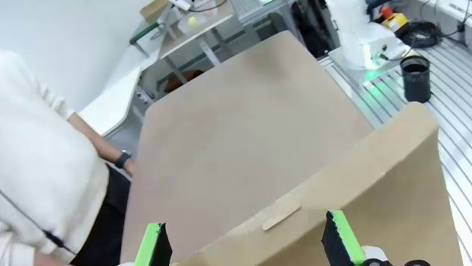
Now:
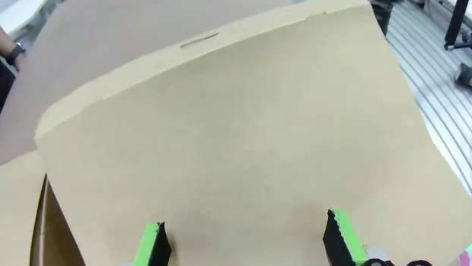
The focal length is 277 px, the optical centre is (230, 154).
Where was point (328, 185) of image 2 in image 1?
out of view
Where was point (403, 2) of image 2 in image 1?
[443, 42]
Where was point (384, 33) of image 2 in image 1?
[428, 90]
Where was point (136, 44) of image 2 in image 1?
[230, 154]
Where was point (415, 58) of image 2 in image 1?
[458, 105]
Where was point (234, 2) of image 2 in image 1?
[298, 104]
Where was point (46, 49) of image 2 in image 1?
[152, 155]
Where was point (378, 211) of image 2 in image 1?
out of view
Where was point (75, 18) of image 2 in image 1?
[169, 124]
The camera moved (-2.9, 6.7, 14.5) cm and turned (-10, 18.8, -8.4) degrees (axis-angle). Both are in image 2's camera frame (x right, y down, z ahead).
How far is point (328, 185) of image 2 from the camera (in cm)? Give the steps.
Same point in image 1: out of view, so can't triangulate
Depth by eye ≈ 13.5 cm
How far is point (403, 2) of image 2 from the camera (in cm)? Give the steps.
Same point in image 1: (443, 42)
Lens distortion: too large to triangulate
Depth by eye ≈ 64.8 cm
